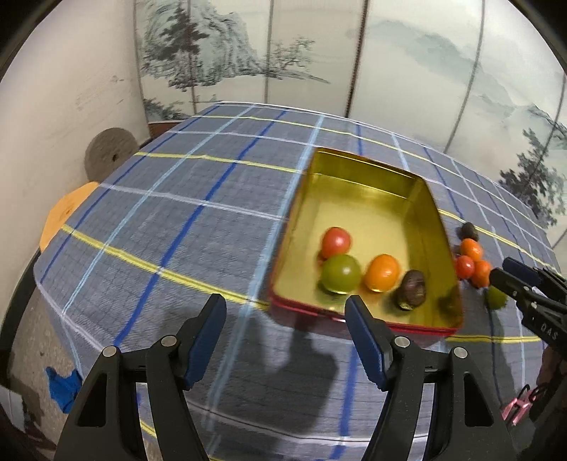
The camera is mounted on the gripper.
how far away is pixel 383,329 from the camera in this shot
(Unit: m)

It's roughly 0.080 m from the lens.

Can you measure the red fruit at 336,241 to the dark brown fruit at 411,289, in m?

approx 0.089 m

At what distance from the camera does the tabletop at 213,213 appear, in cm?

It's about 25.9 cm away.

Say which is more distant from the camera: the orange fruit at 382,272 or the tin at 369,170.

The tin.

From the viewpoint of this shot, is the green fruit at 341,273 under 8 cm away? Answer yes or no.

no

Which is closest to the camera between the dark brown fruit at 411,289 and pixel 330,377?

Pixel 330,377 is closest.

